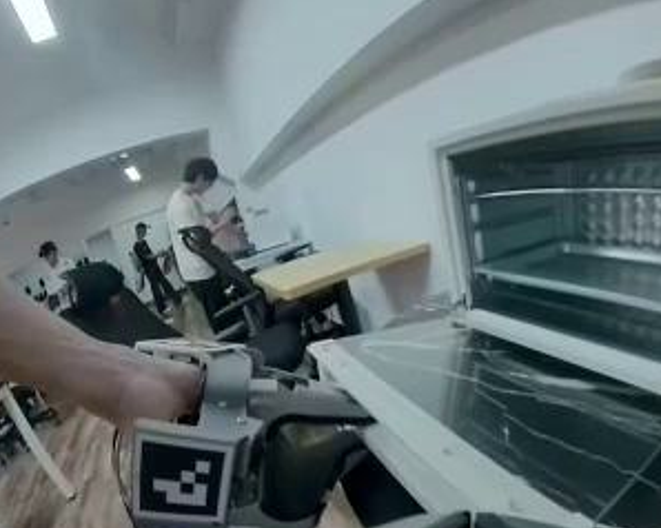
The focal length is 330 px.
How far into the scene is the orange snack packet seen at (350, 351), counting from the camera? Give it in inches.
no orange snack packet visible
Between pixel (566, 171) and the open door seen at (517, 409), which is nearer the lens?
the open door seen at (517, 409)
